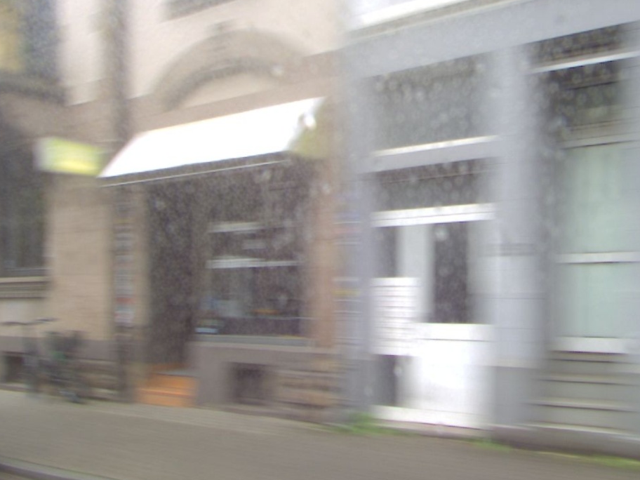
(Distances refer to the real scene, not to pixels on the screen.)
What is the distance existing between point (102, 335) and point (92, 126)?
279 cm

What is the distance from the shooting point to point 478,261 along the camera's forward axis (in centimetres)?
681

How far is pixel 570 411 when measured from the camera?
608 cm

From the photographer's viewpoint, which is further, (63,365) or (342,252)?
(63,365)

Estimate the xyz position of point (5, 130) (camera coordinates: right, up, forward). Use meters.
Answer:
(-4.85, 1.60, 11.38)

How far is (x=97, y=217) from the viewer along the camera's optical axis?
9.82 m

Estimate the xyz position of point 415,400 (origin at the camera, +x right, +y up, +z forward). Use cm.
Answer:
(101, -163, 712)

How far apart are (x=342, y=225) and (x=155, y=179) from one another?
330cm

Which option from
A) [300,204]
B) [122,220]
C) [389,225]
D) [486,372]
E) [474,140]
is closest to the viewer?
[486,372]

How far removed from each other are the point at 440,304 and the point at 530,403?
1.40 meters

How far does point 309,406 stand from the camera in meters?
7.60

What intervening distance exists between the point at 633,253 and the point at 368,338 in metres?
2.83

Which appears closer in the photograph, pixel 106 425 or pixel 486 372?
pixel 486 372

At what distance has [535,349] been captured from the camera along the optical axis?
6291 mm

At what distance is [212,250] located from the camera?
1125cm

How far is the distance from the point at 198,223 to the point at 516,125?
531 cm

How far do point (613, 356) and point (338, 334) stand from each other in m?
2.88

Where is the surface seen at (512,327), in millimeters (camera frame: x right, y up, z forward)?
(1824, -790, 6325)

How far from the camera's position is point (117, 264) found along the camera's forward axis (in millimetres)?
9693

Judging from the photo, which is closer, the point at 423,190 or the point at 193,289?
the point at 423,190

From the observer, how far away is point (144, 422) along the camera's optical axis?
8012 millimetres

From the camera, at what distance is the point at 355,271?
746 centimetres

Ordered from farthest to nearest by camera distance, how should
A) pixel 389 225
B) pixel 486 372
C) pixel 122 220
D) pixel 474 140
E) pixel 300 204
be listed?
pixel 300 204 → pixel 122 220 → pixel 389 225 → pixel 474 140 → pixel 486 372
